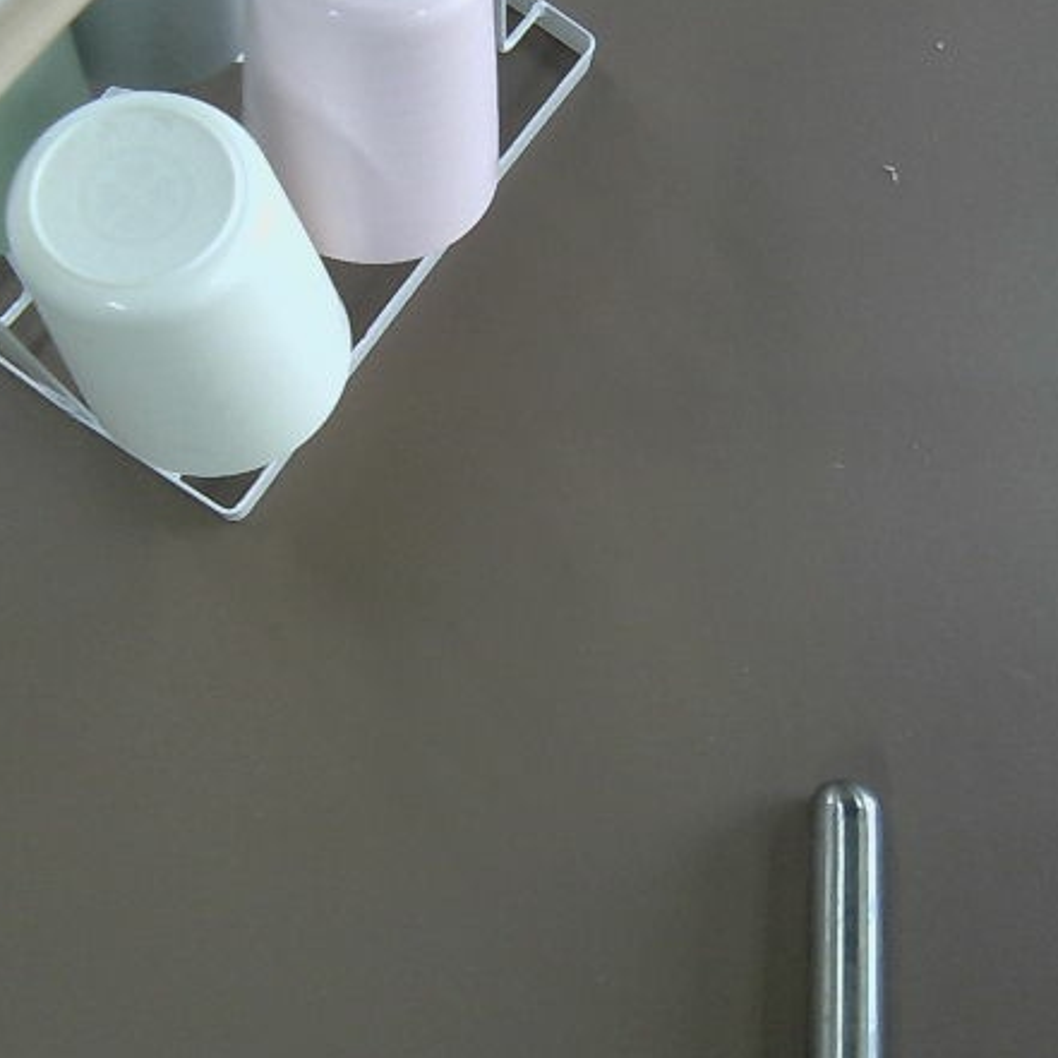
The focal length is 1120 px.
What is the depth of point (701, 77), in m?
0.45
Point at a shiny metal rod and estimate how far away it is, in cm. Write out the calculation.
Location: (850, 828)
Edges: (812, 922), (881, 922)
Apparent size = 881 - 812 = 69 px
Physical size: about 2.3 cm
Distance from the camera = focal length * physical size / apparent size = 1120 * 2.3 / 69 = 37.3 cm
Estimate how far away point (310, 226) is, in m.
0.31
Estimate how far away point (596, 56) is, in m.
0.44
